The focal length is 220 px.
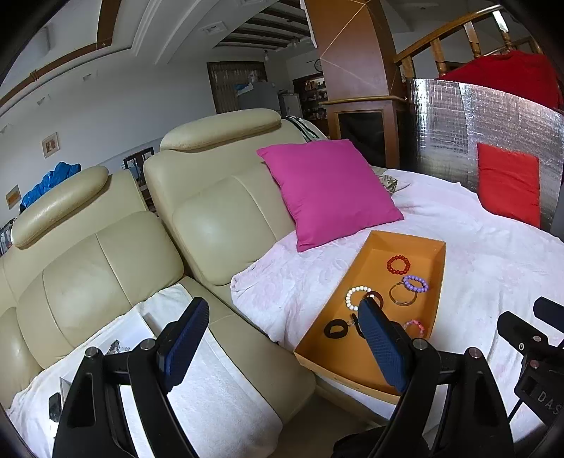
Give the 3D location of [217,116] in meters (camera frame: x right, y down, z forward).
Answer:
(-0.242, -0.473, 0.691)

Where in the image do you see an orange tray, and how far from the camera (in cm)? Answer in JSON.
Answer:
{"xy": [439, 275], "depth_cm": 35.2}

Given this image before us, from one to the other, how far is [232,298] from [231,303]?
0.082ft

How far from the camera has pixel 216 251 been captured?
595 mm

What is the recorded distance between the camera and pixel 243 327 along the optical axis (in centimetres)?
45.2

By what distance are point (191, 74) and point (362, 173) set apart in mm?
4445

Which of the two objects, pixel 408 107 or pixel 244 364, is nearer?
pixel 244 364

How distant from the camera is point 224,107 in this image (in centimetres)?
380.0

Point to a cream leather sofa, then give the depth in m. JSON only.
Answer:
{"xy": [105, 254], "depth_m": 0.487}

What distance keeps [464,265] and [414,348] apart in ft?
1.733

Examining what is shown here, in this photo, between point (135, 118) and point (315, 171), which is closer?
point (315, 171)

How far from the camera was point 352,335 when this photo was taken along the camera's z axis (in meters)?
0.354

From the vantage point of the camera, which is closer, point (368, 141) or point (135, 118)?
point (368, 141)

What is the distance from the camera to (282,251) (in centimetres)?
61.6

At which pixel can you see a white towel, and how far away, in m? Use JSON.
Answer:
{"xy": [211, 398], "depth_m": 0.282}

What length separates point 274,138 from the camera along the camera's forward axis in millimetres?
841

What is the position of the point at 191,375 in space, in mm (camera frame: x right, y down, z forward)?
(-166, 244, 317)

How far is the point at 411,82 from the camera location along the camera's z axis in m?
0.782

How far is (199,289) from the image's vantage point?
60.3 cm

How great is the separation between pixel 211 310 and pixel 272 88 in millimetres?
4755
